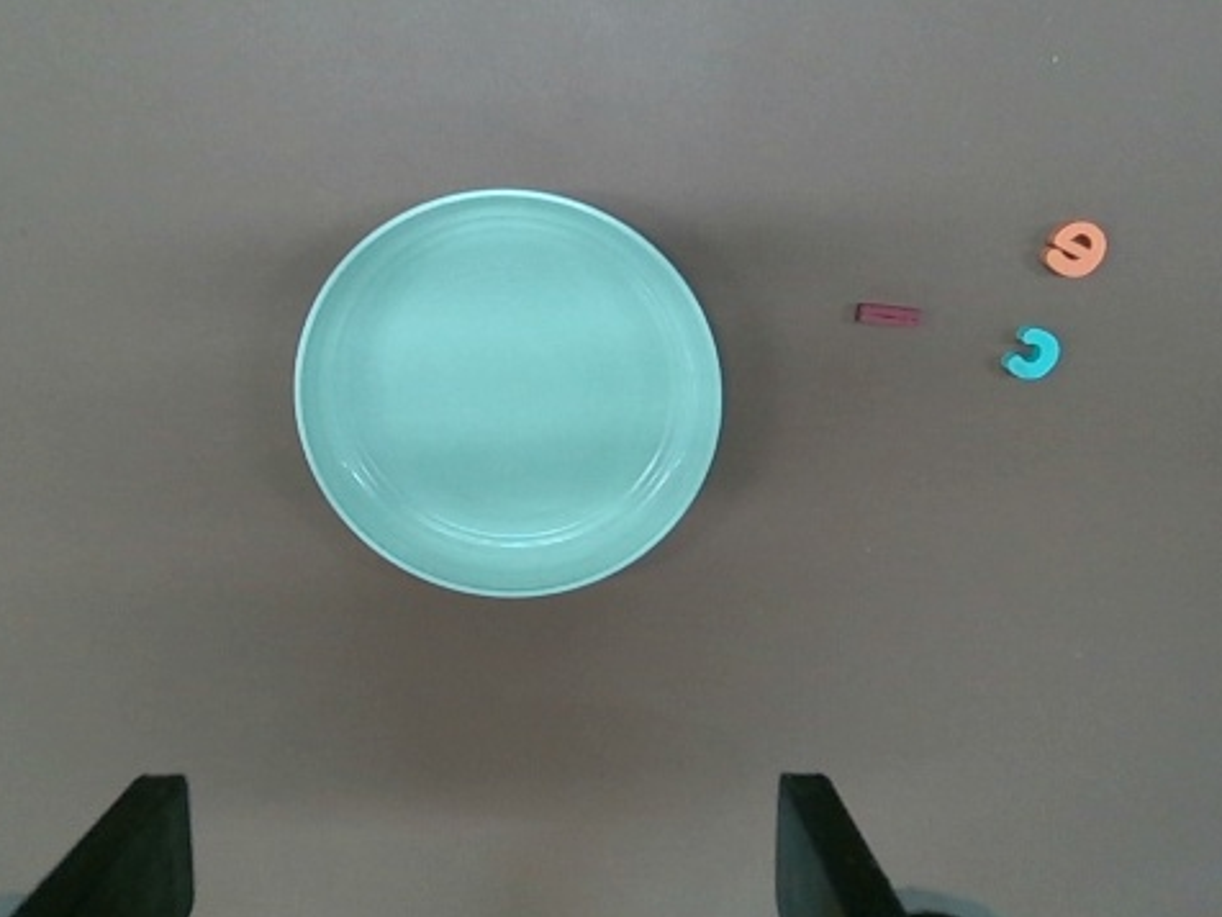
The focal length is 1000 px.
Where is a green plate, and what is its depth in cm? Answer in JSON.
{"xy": [509, 389], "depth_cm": 47.9}
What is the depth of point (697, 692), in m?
0.535
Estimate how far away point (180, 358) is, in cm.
48.1
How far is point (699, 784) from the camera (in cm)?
55.3
